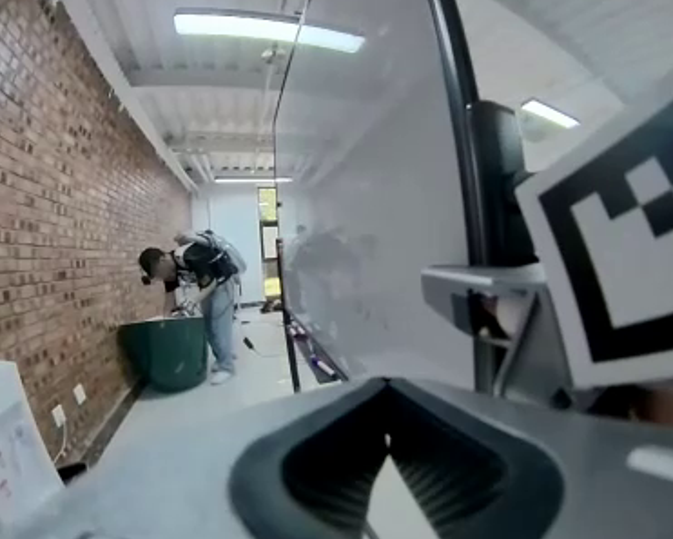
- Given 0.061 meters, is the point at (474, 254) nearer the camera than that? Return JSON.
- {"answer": false}
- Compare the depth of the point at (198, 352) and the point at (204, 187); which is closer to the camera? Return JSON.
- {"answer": "point at (198, 352)"}
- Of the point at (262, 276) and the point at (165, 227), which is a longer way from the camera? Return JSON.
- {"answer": "point at (262, 276)"}
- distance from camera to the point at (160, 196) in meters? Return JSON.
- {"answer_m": 2.61}
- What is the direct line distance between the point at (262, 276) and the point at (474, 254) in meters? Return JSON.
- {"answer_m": 4.14}
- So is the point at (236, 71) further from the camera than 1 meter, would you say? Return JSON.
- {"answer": true}
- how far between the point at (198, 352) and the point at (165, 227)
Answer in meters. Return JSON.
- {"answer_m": 1.63}
